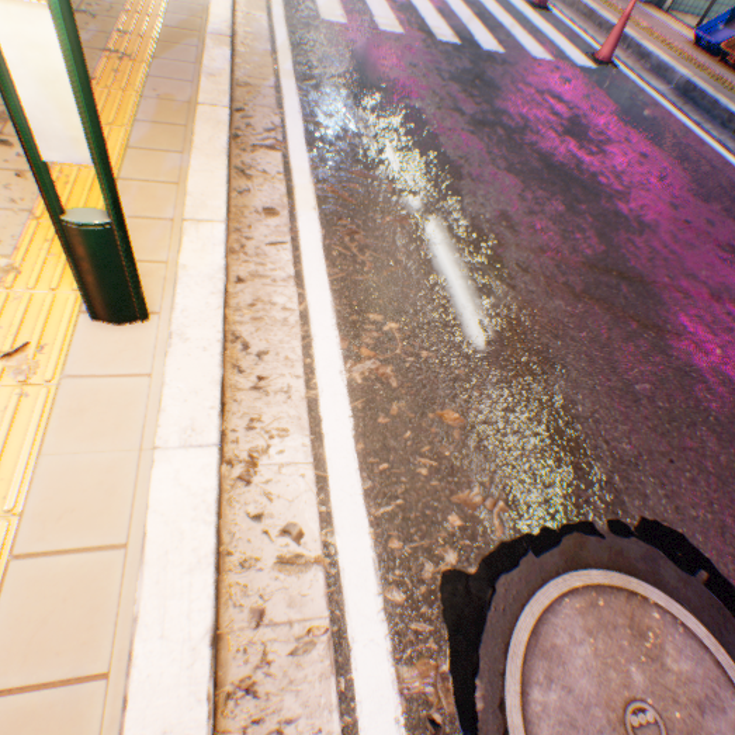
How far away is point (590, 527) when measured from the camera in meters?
2.07

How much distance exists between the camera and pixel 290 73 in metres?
4.33

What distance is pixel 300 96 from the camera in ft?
13.4

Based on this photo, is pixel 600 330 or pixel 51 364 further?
pixel 600 330

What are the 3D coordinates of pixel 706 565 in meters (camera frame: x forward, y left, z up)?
(2.08, -1.53, -0.89)

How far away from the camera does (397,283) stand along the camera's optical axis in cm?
280

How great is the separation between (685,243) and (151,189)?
417 cm

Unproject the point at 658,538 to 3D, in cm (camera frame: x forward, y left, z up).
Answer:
(211, -134, -79)

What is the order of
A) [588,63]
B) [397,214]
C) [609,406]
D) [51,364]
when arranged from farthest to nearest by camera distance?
[588,63] > [397,214] > [609,406] > [51,364]

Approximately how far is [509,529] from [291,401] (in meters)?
1.13

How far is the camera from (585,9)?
819 cm

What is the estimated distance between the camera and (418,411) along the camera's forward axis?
2.26 m

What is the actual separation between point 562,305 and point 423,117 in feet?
8.35

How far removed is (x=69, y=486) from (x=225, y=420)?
0.62 metres

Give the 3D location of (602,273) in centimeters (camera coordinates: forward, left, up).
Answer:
(333, -173, 70)

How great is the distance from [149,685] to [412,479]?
3.85 feet

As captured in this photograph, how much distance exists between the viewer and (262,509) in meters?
1.80

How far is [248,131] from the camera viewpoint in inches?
138

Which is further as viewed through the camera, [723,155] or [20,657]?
[723,155]

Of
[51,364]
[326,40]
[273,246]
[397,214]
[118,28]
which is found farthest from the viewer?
[326,40]

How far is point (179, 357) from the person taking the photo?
191cm

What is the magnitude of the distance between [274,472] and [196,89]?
121 inches

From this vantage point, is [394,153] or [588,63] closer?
[394,153]
